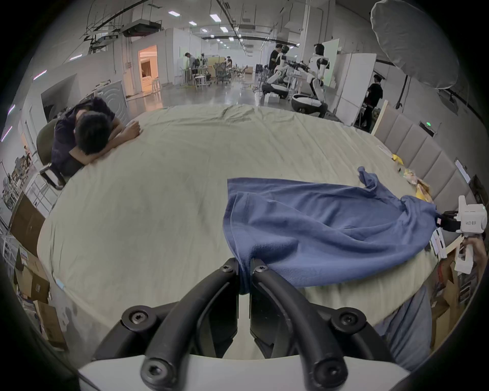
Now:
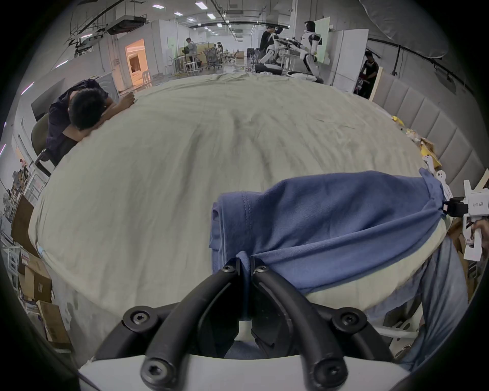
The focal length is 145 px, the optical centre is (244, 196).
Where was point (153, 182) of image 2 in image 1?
[169, 264]
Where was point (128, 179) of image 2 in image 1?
[145, 255]
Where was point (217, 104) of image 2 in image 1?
[219, 166]
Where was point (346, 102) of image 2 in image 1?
[347, 147]
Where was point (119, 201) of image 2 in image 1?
[141, 274]
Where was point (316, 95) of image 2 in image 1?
[318, 145]
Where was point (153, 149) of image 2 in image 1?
[163, 224]
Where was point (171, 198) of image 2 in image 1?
[185, 282]
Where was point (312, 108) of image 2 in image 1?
[310, 171]
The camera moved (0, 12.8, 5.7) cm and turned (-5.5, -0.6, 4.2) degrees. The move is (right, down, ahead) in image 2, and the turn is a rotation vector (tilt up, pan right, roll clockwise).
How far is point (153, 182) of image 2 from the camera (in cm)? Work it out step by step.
In image 1: (169, 264)
Lens distortion: too large to triangulate
Estimated depth: about 17.0 cm
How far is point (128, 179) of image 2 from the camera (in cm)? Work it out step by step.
In image 1: (145, 255)
Lens distortion: too large to triangulate
Estimated depth: about 17.3 cm
